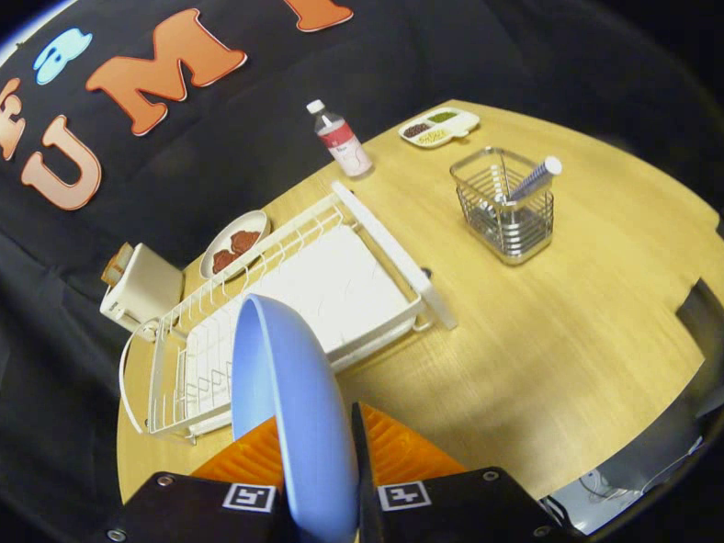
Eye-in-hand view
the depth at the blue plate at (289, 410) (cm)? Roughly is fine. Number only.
9
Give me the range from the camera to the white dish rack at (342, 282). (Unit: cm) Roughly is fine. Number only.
40
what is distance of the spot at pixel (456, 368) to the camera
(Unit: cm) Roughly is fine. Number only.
24
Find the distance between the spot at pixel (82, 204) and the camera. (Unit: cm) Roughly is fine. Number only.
54
